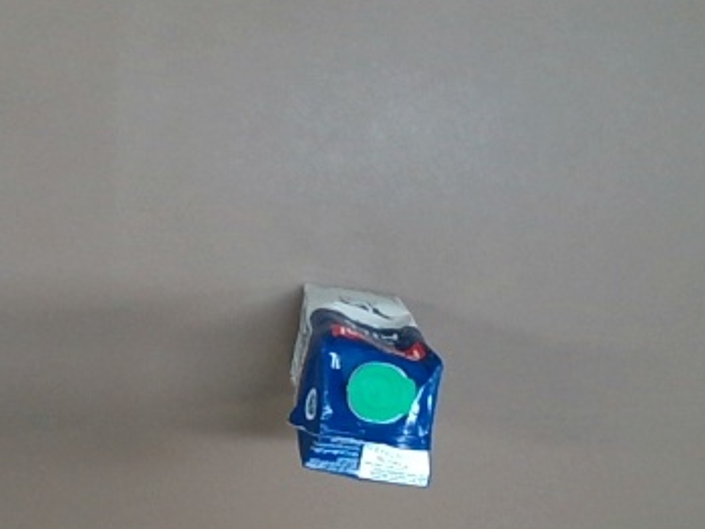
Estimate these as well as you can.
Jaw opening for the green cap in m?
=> 0.037 m
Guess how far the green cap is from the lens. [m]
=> 0.426 m
